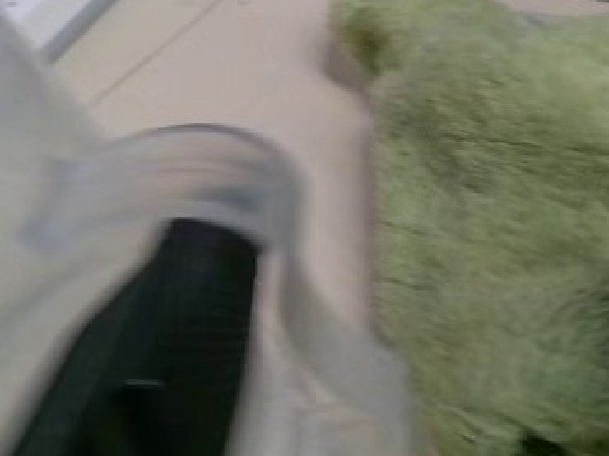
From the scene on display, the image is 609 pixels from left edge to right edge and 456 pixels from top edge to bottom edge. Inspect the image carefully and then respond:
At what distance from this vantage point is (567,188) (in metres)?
0.11

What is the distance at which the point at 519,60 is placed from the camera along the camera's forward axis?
123mm

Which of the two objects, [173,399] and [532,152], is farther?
[532,152]

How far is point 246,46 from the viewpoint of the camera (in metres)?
0.27

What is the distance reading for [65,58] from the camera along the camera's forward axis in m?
0.32

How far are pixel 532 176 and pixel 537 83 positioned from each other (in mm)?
19

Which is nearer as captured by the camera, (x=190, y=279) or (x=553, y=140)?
(x=190, y=279)

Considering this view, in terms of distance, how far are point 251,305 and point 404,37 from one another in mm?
111

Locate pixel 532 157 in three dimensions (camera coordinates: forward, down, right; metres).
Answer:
(0.114, -0.013, 0.041)

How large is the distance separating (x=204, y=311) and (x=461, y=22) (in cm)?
10.8

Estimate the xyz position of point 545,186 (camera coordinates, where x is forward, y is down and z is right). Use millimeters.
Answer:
(111, -7, 42)

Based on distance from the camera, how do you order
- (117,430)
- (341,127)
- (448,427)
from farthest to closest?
(341,127), (448,427), (117,430)

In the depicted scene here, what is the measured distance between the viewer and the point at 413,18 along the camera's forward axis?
17.6cm

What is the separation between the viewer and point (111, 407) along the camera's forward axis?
0.06 metres

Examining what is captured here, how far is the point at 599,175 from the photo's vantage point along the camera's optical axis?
0.347ft

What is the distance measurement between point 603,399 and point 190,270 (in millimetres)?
59

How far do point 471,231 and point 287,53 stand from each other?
156 millimetres

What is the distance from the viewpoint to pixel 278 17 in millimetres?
275

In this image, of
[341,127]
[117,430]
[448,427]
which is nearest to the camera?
[117,430]

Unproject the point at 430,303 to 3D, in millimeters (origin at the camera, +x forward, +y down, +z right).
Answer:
(121, 14, 24)

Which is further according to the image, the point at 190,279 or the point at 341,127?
the point at 341,127

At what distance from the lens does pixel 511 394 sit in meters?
0.10
